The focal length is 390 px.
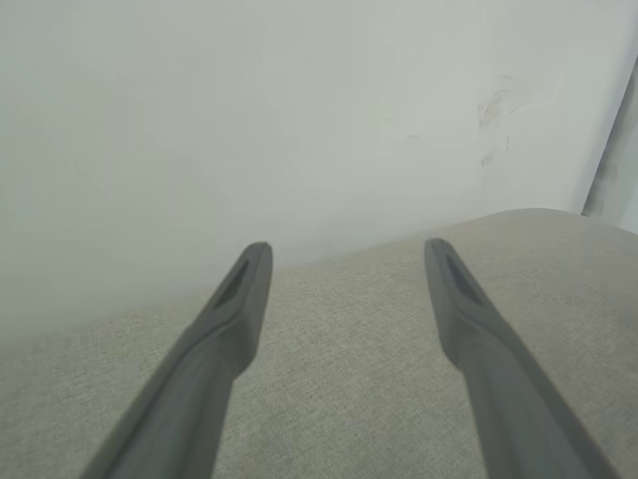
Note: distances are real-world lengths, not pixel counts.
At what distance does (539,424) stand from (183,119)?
0.417 metres

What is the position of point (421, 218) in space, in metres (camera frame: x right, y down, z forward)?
(0.176, -0.037, 0.647)

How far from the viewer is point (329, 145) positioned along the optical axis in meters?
0.503

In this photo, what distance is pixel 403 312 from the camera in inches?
10.81

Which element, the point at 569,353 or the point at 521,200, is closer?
the point at 569,353

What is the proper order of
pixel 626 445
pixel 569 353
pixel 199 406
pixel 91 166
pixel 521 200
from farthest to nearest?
pixel 521 200 > pixel 91 166 > pixel 569 353 > pixel 626 445 > pixel 199 406

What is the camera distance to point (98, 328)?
10.85 inches

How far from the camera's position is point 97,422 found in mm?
195

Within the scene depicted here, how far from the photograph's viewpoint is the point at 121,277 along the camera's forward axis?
0.437 metres

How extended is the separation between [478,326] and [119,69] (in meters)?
0.396

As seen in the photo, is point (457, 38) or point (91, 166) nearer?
point (91, 166)

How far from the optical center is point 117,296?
444 mm

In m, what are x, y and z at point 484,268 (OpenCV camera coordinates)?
(0.151, 0.027, 0.339)

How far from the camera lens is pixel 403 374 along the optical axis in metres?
0.218

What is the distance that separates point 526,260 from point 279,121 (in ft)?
1.022

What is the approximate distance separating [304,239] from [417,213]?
8.45 inches

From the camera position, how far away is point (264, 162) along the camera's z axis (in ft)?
1.534
